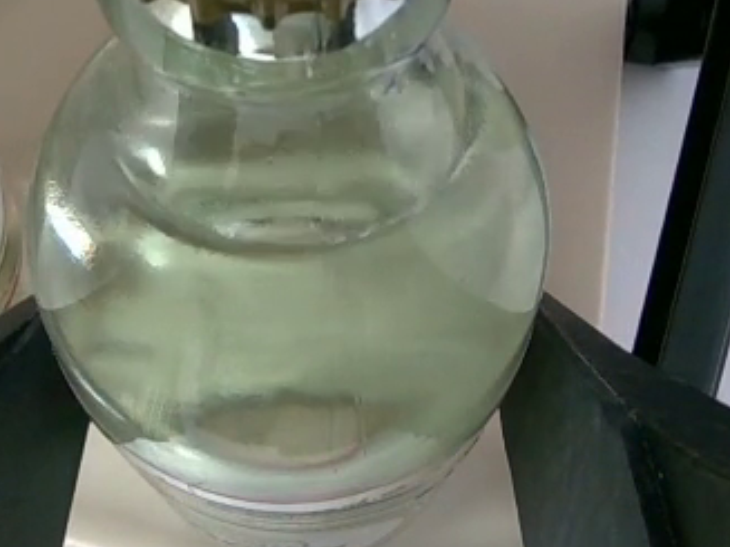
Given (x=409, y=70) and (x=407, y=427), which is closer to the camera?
(x=409, y=70)

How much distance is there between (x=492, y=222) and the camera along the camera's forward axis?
9.7 centimetres

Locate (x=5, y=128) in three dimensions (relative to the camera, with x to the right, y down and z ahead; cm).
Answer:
(-10.5, -4.2, 24.9)

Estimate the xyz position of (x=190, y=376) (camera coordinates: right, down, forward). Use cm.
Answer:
(-1.9, 1.1, 9.4)

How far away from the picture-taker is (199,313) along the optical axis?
0.297 ft

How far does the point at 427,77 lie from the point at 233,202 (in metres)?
0.022

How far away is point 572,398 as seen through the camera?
0.099m

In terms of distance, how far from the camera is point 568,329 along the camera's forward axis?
0.116m

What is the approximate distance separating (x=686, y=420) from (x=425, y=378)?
27 millimetres

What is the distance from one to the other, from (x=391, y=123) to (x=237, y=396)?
34 mm

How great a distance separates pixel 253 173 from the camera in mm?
82

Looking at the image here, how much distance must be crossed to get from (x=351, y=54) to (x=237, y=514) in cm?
6.5

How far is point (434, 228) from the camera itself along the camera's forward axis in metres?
0.091

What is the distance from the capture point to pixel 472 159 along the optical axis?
9.3 centimetres

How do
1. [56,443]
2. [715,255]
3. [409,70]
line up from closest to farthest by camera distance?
[409,70] < [56,443] < [715,255]

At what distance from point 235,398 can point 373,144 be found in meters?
0.032

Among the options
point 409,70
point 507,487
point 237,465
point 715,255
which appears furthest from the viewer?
point 507,487

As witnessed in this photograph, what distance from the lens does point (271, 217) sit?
84mm

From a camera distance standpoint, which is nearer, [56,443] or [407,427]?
[407,427]

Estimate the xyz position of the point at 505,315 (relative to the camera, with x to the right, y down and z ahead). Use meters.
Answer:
(0.016, 0.005, 0.104)

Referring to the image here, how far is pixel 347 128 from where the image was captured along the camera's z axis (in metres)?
0.080

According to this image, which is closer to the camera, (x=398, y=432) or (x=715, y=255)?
(x=398, y=432)

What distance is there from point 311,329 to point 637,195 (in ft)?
0.694
